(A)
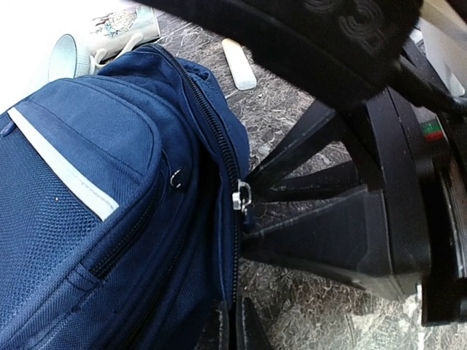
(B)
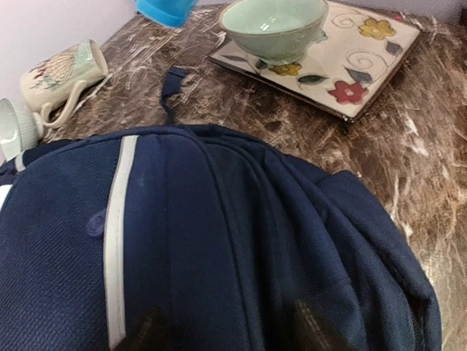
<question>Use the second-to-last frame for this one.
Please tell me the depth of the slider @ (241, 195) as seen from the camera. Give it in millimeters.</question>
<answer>110</answer>
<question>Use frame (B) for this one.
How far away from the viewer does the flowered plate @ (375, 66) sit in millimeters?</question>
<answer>252</answer>
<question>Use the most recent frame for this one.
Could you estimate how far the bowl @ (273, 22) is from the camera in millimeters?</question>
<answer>296</answer>
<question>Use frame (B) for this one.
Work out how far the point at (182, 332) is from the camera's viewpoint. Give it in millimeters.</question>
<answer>85</answer>
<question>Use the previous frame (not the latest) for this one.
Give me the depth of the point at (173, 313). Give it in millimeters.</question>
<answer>100</answer>
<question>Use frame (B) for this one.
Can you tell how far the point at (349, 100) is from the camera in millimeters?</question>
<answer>237</answer>
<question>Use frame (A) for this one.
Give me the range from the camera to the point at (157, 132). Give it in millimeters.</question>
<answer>115</answer>
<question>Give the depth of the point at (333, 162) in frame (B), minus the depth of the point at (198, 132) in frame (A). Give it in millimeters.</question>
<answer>92</answer>
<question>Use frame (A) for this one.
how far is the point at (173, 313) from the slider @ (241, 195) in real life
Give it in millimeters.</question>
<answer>63</answer>
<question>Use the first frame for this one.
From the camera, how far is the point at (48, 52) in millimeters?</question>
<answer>384</answer>
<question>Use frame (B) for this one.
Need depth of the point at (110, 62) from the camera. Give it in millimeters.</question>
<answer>449</answer>
